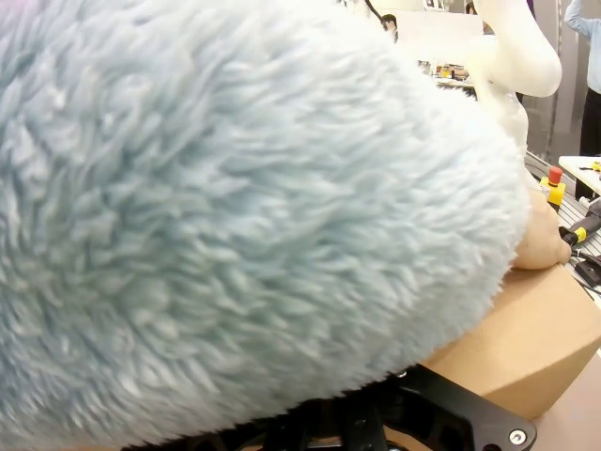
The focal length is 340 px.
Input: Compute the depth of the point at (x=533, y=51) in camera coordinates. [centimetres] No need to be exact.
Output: 43 cm.
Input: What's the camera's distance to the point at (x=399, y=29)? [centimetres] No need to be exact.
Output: 195 cm.
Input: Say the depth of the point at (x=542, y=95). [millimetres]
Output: 471 mm.
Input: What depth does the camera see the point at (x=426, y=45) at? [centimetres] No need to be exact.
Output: 194 cm.
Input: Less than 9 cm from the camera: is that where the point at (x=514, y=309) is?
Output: No.
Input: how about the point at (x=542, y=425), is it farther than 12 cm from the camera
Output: Yes.
